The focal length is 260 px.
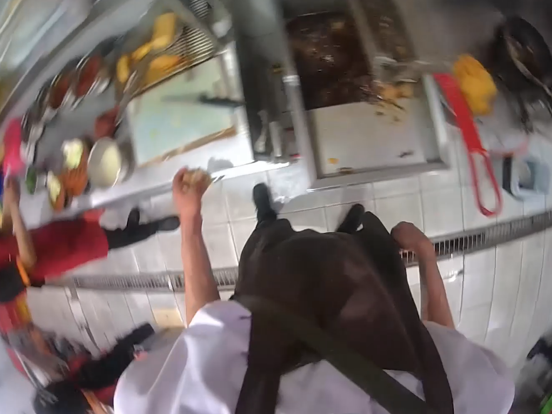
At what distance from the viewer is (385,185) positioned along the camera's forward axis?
140.3 centimetres

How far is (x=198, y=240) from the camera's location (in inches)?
20.05

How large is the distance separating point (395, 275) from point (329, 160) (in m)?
0.422

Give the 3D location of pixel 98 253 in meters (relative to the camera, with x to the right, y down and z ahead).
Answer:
(-1.073, 0.268, 1.257)

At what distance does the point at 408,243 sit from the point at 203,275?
0.440m

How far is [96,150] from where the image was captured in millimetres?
736

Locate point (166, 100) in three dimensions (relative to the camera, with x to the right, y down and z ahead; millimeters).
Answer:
(-336, -327, 683)

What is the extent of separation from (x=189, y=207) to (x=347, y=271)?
35.1 cm

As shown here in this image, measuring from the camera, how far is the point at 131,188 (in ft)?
2.592

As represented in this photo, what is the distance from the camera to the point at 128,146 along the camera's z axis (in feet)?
2.411

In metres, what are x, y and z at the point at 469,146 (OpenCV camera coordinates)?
(0.270, -0.088, 0.277)

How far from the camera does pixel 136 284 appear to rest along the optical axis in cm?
193.5

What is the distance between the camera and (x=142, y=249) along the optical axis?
5.696 feet

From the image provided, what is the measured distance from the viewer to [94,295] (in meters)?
2.044

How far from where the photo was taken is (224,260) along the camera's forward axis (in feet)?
5.465

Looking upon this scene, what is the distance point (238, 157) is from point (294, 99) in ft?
0.709
